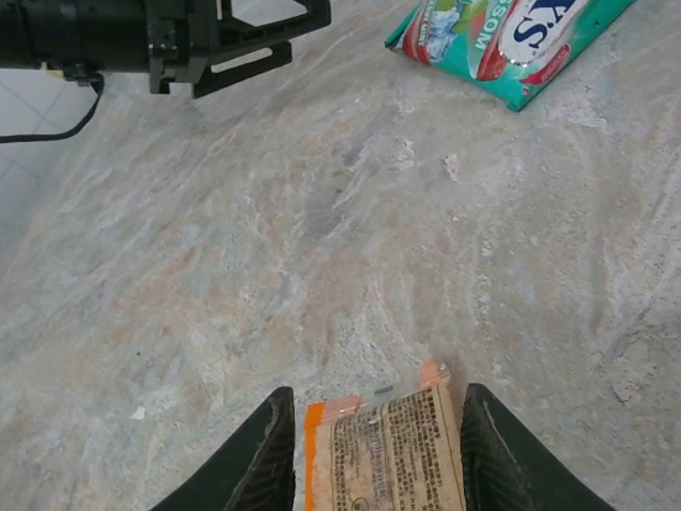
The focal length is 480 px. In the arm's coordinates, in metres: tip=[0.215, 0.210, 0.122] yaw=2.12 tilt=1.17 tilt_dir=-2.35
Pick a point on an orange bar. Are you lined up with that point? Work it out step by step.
Orange bar: pixel (387, 458)
Going straight down, the gripper lands at: (535, 498)
Offset right in the image ~ -0.052 m
Offset up in the image ~ 0.017 m
Image right, in the arm's axes = (cos(yaw), sin(yaw)) = (cos(2.12), sin(2.12)) = (-0.522, 0.853)
Image up, in the arm's axes = (-sin(yaw), cos(yaw)) = (-0.853, -0.522)
Move = offset right * image right + offset up * image up = -0.052 * (-0.522, 0.853) + 0.017 * (-0.853, -0.522) = (0.013, -0.053) m
New position = tip + move = (0.215, 0.210) + (0.013, -0.053) = (0.228, 0.157) m
Length of the move = sqrt(0.013**2 + (-0.053)**2) = 0.055 m
Lined up (within 0.02 m)? 0.055 >= 0.02, so no
